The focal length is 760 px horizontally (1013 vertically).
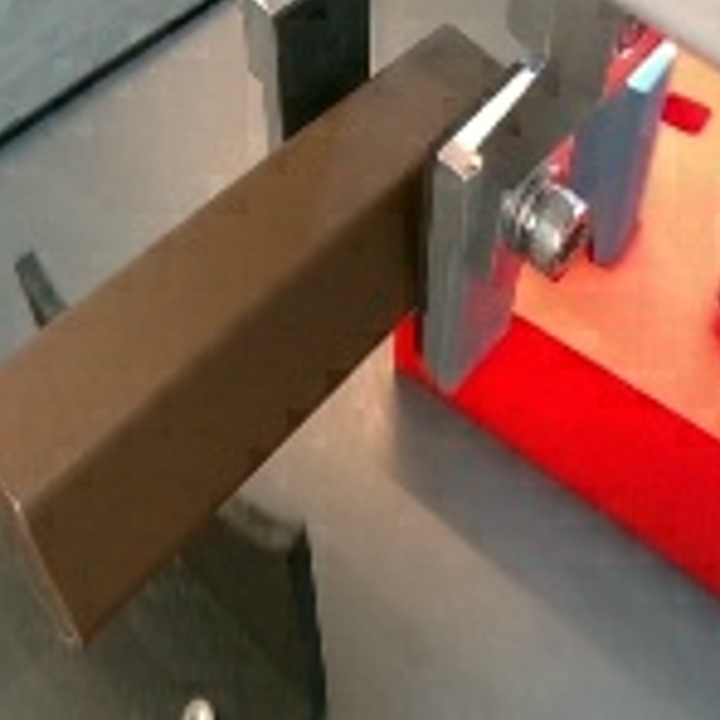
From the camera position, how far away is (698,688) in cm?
22.9

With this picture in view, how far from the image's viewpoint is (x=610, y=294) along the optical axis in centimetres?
24.9

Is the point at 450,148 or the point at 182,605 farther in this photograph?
the point at 182,605

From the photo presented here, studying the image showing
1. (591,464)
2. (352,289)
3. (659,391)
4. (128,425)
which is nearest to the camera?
(128,425)

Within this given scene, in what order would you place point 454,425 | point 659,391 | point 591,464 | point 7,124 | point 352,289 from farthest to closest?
point 7,124 > point 454,425 > point 591,464 > point 659,391 > point 352,289

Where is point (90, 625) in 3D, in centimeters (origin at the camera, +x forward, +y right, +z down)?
(10.8, -3.9, 2.9)

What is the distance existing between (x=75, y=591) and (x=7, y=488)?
0.016 meters

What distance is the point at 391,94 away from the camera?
139 mm

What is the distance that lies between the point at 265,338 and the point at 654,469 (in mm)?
166

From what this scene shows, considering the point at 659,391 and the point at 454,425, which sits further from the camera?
the point at 454,425

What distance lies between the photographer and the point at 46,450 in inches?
3.86

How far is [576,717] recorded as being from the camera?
226 millimetres

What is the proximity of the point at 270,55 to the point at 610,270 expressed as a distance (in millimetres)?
153

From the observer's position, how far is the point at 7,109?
390 millimetres

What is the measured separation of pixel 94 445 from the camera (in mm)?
99

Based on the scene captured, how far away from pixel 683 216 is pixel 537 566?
4.16 inches

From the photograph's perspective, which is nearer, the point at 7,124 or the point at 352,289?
the point at 352,289

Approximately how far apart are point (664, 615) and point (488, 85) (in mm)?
160

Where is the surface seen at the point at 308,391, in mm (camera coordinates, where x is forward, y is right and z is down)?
(128, -9, 4)

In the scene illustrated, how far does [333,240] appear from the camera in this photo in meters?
0.121

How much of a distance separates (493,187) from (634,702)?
157 mm

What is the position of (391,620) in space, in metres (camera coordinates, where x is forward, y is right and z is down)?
(0.245, 0.010, 0.064)

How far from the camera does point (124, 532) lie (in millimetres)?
107
